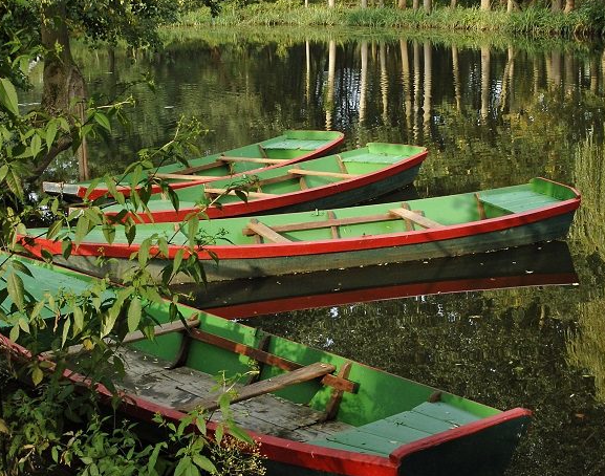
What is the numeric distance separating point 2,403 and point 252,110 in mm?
19421

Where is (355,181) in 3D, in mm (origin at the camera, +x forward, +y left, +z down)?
(14046, -756, -793)

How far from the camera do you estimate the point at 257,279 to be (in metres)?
11.2

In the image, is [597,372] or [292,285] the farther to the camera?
[292,285]

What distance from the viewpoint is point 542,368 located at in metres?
8.64

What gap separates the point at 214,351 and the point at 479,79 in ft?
69.7

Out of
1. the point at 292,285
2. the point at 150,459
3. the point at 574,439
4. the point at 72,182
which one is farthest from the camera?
the point at 72,182

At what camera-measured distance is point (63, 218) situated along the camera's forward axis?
3.86m

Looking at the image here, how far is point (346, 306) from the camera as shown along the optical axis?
10527 mm

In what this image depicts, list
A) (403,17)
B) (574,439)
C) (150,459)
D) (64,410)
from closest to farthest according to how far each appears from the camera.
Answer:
(150,459) → (64,410) → (574,439) → (403,17)

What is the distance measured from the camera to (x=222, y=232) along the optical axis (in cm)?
497

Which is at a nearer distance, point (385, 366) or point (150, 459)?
point (150, 459)

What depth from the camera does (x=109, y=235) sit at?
3.92m

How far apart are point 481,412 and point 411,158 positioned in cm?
906

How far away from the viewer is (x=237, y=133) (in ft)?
66.7

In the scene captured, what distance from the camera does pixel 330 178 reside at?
48.8 feet

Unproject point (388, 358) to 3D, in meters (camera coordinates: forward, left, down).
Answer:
(8.90, -0.77, 1.07)

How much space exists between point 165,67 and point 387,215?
22.2 m

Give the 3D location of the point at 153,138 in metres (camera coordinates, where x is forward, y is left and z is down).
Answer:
(19.60, 2.94, -1.96)

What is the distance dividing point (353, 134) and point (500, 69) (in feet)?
36.2

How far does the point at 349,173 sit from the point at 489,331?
625 centimetres

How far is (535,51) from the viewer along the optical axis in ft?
112

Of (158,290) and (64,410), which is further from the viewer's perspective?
(64,410)
